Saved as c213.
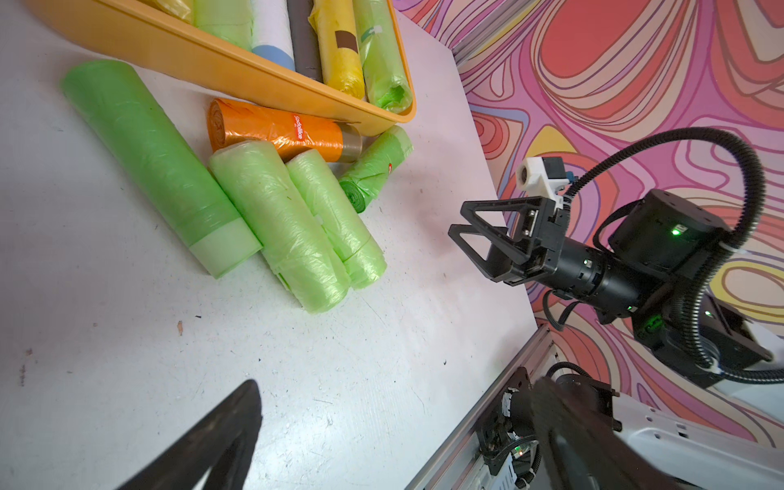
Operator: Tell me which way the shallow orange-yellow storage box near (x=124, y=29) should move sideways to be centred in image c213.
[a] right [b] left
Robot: a
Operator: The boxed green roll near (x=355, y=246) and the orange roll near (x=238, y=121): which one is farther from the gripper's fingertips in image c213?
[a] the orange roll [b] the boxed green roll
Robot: a
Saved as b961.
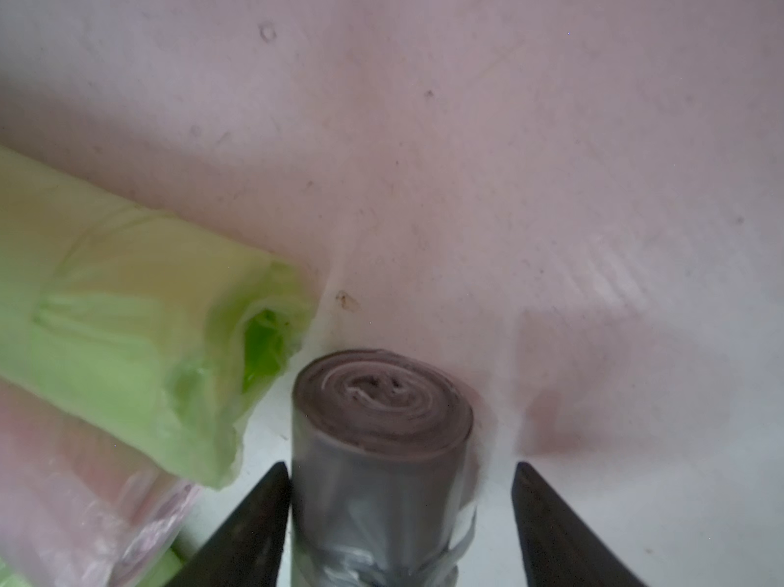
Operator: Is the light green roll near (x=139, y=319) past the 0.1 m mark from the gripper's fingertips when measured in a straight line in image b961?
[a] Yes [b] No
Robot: b
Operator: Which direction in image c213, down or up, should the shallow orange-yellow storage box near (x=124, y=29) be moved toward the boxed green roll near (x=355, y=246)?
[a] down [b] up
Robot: a
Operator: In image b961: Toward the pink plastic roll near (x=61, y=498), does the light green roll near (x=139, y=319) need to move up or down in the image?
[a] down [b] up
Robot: a
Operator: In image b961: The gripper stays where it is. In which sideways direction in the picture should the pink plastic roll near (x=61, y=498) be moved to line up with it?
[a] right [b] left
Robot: a
